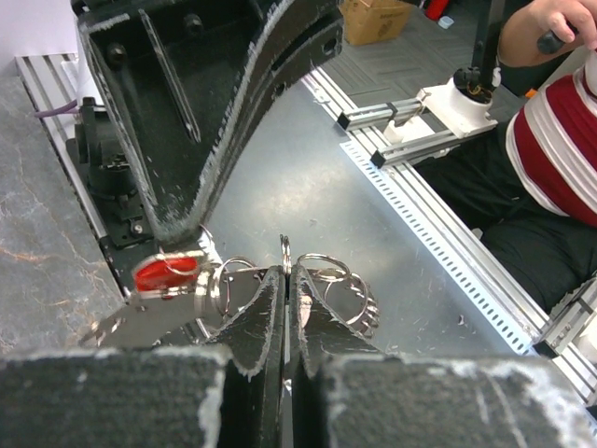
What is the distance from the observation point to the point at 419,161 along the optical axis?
87.8 centimetres

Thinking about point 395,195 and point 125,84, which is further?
point 395,195

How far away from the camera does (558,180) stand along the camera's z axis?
0.79 meters

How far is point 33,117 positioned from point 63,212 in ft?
0.61

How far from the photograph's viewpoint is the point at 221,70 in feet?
0.48

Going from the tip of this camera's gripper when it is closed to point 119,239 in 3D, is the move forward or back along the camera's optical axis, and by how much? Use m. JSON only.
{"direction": "forward", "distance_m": 0.361}

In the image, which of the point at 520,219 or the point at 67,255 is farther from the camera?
the point at 520,219

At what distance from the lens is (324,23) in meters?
0.17

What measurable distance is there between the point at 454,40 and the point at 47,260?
3960mm

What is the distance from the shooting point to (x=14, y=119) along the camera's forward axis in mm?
576

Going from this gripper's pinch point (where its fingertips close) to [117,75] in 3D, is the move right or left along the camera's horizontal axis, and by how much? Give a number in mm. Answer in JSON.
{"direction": "left", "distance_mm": 62}

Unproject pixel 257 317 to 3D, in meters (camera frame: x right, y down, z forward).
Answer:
(-0.010, 0.022, 0.096)

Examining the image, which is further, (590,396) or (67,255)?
(590,396)

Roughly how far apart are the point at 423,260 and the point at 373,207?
125mm

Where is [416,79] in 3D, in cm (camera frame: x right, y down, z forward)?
(84.2, -103.2, 289.1)

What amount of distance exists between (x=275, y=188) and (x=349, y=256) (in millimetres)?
163

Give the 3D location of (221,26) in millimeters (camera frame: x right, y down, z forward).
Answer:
(-30, -75, 153)

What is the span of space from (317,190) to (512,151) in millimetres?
471

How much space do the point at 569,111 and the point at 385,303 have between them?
0.53 metres

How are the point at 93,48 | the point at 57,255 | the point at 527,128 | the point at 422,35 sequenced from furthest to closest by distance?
the point at 422,35, the point at 527,128, the point at 57,255, the point at 93,48

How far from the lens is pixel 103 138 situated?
441mm

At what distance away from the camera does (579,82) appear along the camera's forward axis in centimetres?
75.0

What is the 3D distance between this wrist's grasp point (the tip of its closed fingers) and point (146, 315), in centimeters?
5.1

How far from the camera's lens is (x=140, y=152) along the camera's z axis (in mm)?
138

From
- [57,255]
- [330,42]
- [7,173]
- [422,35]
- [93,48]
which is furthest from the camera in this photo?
[422,35]

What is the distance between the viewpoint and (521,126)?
2.814 ft

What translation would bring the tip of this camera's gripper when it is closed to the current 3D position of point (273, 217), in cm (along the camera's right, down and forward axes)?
(-3.4, -3.0, 47.5)
